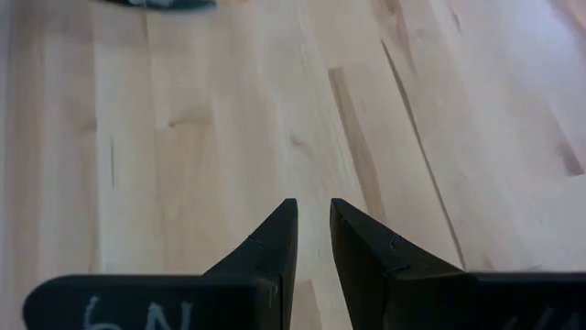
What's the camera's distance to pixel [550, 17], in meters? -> Approx. 0.206 m.
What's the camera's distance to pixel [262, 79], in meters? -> Approx. 0.219 m.
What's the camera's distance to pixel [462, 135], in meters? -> Approx. 0.193 m.
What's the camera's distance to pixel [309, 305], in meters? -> Approx. 0.177 m.
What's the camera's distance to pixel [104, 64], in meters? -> Approx. 0.238 m.
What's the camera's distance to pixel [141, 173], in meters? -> Approx. 0.210 m.
